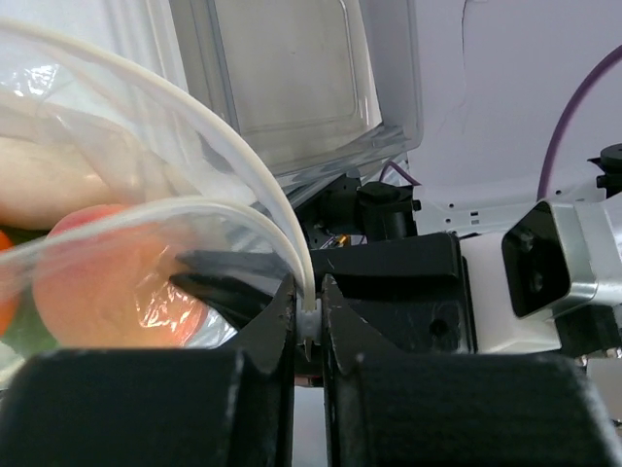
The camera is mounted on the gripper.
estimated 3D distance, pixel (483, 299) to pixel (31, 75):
325 mm.
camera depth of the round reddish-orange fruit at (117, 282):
185 mm.
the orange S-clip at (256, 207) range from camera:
Orange S-clip not visible.
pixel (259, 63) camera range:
446 mm.
